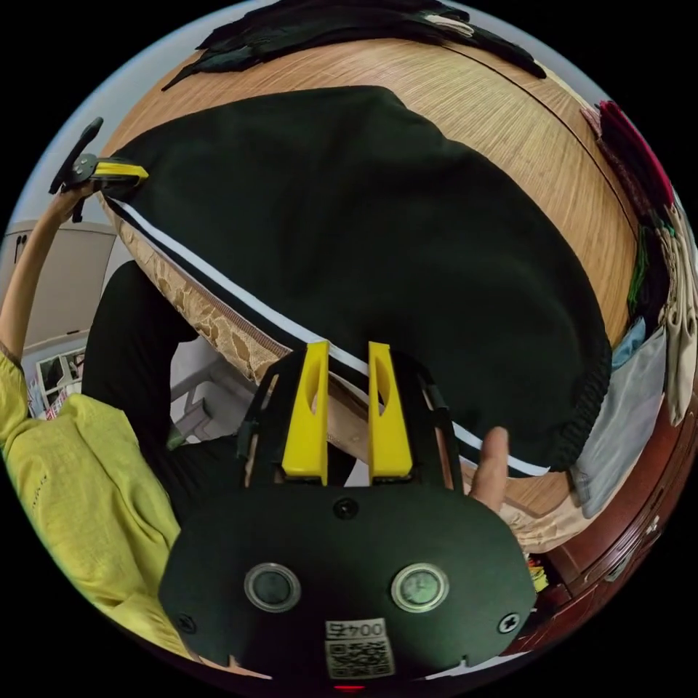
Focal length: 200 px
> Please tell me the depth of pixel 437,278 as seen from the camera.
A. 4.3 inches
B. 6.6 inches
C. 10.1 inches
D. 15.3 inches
B
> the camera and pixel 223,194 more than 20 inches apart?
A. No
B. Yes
A
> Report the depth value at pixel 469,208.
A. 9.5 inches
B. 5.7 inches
B
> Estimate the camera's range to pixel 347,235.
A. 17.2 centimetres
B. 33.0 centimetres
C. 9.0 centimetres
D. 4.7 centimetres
A
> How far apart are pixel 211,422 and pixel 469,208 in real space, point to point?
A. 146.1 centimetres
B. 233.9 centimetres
A
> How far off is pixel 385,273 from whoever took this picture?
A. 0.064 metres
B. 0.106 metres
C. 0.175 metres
C
